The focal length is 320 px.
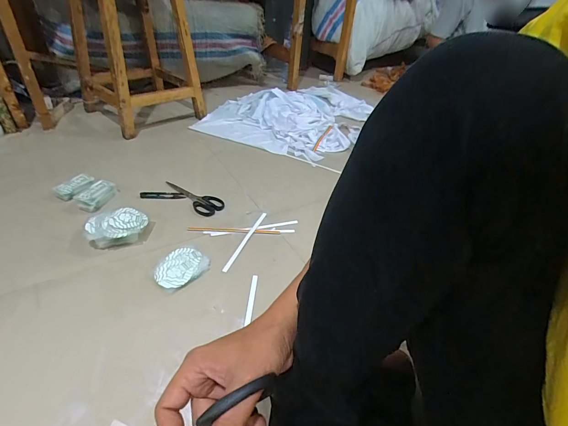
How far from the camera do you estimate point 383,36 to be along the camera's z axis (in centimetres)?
248.3

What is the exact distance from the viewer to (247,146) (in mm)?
1114

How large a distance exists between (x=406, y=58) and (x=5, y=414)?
2.667 meters

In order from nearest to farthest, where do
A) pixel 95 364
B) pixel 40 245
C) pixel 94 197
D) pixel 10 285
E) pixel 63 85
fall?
pixel 95 364 → pixel 10 285 → pixel 40 245 → pixel 94 197 → pixel 63 85

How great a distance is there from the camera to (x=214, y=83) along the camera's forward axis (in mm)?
1374

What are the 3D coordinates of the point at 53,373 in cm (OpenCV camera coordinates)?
(-36.0, 25.1, 50.6)

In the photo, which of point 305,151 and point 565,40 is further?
point 305,151

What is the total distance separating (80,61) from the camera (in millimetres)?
1025

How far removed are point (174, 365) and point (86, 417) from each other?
0.130 m

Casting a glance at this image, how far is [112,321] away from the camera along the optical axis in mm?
572

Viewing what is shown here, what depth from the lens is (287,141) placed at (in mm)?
1154

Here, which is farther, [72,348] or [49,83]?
[49,83]

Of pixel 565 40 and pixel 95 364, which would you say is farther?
pixel 95 364

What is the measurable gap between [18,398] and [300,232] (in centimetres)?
58.8

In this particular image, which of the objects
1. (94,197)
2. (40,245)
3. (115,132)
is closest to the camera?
(40,245)

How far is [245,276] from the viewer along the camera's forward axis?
686 mm

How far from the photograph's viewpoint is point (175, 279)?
639 millimetres

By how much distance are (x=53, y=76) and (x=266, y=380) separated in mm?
1294

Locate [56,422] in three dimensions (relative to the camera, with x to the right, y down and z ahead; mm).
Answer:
(-318, 292, 451)

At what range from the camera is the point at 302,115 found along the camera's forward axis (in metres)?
1.297

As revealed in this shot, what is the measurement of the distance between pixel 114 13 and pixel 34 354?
2.665 ft

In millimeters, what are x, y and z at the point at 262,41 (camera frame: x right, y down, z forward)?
(-94, -743, 1401)

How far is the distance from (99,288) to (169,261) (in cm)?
13.4
